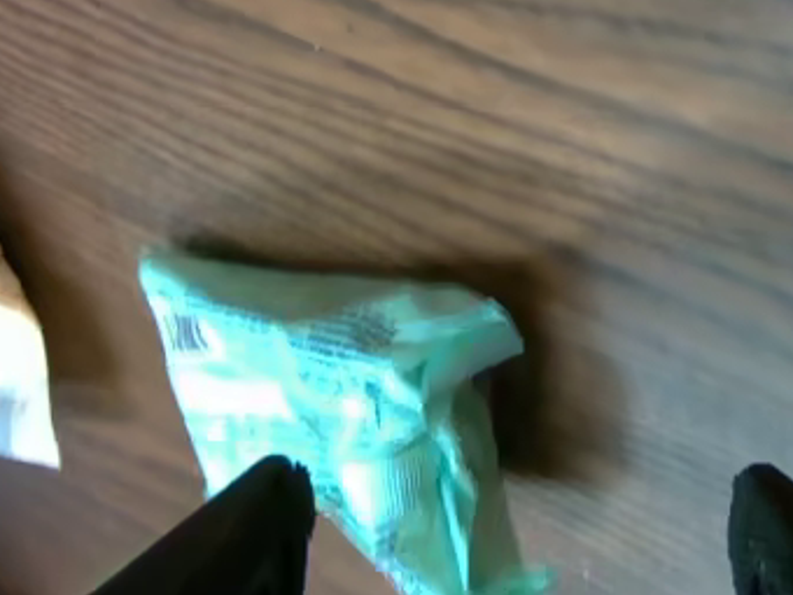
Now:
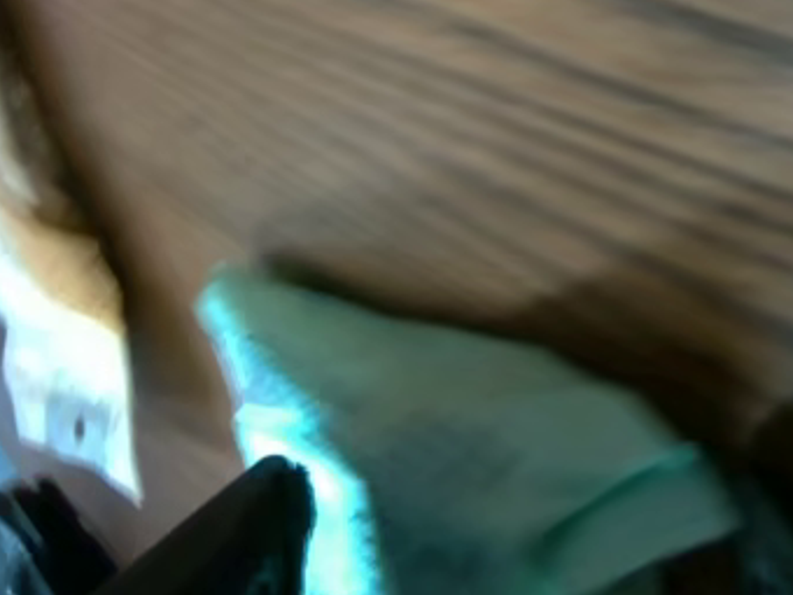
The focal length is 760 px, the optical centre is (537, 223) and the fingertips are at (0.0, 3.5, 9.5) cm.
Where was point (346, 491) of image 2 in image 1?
[269, 387]
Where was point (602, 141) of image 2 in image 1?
[445, 138]
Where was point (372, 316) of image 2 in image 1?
[279, 276]
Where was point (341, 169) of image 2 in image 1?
[252, 167]
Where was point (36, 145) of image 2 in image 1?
out of view
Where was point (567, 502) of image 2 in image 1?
[425, 352]
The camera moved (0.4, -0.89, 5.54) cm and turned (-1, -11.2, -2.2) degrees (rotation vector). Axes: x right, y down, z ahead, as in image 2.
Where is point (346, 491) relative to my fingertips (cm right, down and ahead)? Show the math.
Match in image 1: (269, 387)
Lens distortion: small
Without the rotation = (269, 387) rotated by (1, 11.2, 2.2) degrees = (422, 359)
Parallax in y = 359 − 491 = -132 px
Pixels from centre = 359 − 223 = 136 px
Depth = (focal length × move down − pixels from centre × move ahead) ÷ parallax = (760 × (-0.89) − 136 × 5.54) ÷ (-132) = (-676.4 − 753.44) ÷ (-132) = -1429.84 ÷ (-132) = 10.8 cm
Right of the camera = (x − centre x) × depth ÷ focal length = (346 − 537) × 10.8 ÷ 760 = -2.7 cm
Down from the camera = (y − centre y) × depth ÷ focal length = (491 − 223) × 10.8 ÷ 760 = 3.8 cm
From the fingertips = (right, down, depth) − fingertips = (-2.7, 3.8, 10.8) − (0.0, 3.5, 9.5) = (-2.7, 0.3, 1.3) cm
Would the fingertips close on that exact spot? maybe
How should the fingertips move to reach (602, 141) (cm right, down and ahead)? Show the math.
Match in image 1: (445, 138)
Lens distortion: small, but the shift is too small to rely on once the turn is undone
Depth by eye ≈ 9.6 cm
Right of the camera = (x − centre x) × depth ÷ focal length = (602 − 537) × 9.6 ÷ 760 = 0.8 cm
Down from the camera = (y − centre y) × depth ÷ focal length = (141 − 223) × 9.6 ÷ 760 = -1.0 cm
From the fingertips = (right, down, depth) − fingertips = (0.8, -1.0, 9.6) − (0.0, 3.5, 9.5) = (0.8, -4.5, 0.1) cm
Would the fingertips close on that exact spot? no
